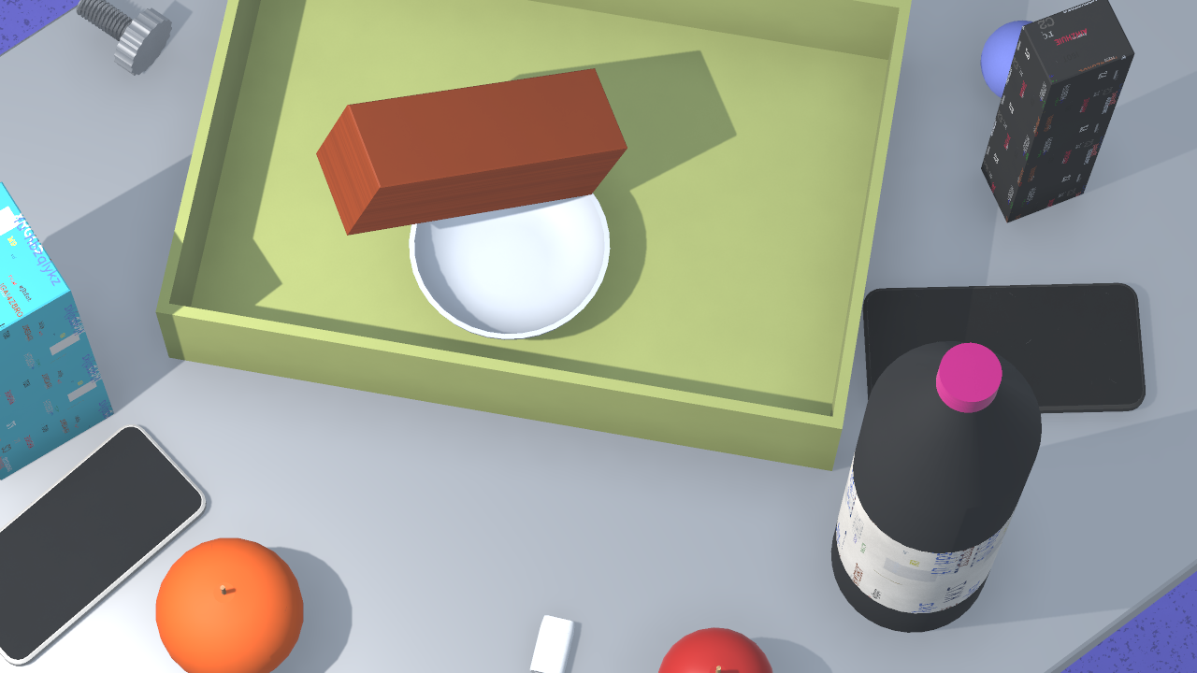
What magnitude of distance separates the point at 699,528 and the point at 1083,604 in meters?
0.217

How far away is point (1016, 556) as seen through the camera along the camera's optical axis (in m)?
2.035

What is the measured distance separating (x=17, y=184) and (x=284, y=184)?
154 millimetres

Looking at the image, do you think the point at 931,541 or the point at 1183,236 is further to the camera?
the point at 1183,236

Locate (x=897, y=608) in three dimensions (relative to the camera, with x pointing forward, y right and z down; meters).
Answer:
(1.979, 0.162, 0.148)

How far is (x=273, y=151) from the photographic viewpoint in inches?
83.00

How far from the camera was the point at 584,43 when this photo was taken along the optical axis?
2134mm

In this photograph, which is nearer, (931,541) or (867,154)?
(931,541)

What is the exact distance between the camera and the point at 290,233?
2091mm

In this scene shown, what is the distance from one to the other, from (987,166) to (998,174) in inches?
0.73

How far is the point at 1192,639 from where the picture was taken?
9.310 ft

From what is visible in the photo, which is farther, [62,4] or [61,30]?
[62,4]

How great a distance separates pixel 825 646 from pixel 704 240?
247 mm

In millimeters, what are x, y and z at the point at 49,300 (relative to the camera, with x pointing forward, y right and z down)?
(1866, -281, -18)

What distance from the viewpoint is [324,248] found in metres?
2.088

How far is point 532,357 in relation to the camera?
206.8 centimetres

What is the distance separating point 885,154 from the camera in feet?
6.675
